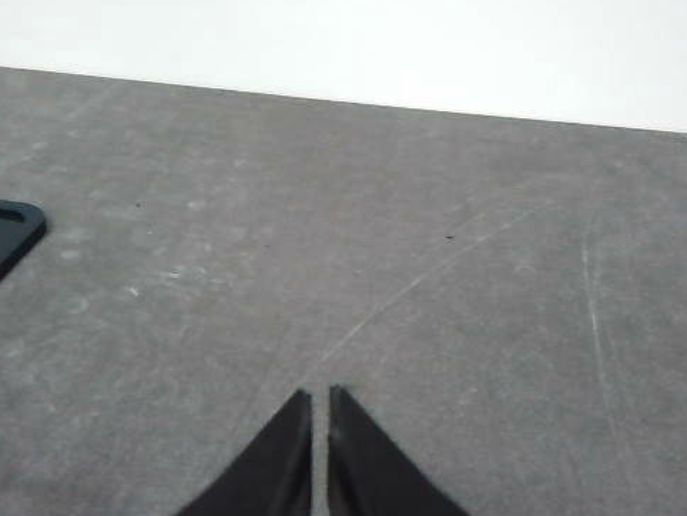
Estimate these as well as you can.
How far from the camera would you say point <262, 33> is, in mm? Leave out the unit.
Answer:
675
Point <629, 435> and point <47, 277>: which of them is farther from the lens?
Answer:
point <47, 277>
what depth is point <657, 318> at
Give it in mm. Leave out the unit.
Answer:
399
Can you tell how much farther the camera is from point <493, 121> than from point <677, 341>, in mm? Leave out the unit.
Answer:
315
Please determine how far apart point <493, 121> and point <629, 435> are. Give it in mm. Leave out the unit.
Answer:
449
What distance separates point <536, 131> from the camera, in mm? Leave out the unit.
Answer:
681
